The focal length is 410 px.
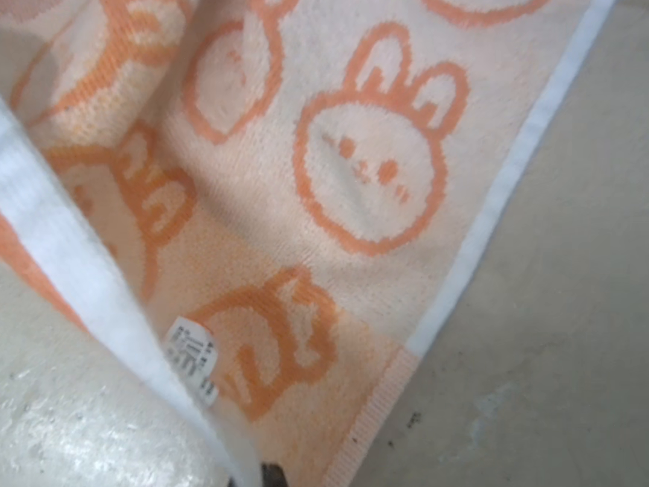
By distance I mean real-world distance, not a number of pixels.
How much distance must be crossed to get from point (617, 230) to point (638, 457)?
0.061 meters

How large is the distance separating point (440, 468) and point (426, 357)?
0.030m

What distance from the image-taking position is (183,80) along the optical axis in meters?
0.131

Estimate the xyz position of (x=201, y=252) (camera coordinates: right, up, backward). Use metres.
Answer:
(-0.040, -0.003, -0.125)

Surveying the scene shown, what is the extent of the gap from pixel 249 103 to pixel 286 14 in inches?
1.19

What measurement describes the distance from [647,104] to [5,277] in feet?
0.685

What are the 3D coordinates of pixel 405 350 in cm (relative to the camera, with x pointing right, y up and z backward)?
(2.3, -3.0, -12.8)

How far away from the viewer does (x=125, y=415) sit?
4.67 inches

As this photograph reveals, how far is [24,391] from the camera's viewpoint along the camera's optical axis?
117 mm

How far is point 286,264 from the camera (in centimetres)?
12.7

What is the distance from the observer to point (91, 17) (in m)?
0.118

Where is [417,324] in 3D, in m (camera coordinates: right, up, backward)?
(0.027, -0.023, -0.129)

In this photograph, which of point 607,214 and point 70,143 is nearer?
point 70,143

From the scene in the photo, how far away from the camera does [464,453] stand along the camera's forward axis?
0.126 metres

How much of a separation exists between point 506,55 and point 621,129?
0.130 feet

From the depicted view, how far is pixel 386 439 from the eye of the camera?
4.89 inches

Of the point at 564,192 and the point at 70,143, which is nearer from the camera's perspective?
the point at 70,143

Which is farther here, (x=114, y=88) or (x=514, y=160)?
(x=514, y=160)

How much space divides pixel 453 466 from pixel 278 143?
10.5cm

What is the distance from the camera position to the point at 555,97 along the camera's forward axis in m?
0.141

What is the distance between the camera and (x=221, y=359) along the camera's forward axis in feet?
0.394
